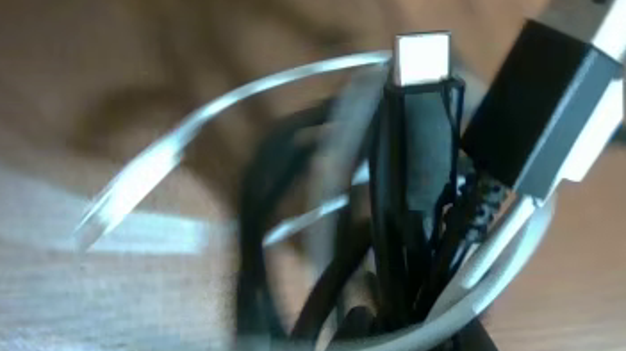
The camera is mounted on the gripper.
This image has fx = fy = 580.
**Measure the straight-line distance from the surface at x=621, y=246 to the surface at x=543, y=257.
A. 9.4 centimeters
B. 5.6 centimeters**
B

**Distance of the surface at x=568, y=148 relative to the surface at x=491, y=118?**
1.3 centimeters

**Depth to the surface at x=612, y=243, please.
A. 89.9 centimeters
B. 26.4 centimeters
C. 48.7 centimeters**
B

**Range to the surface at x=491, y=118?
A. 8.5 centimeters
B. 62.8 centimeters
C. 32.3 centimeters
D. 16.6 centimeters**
A

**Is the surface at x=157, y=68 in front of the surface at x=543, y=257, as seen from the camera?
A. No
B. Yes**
B

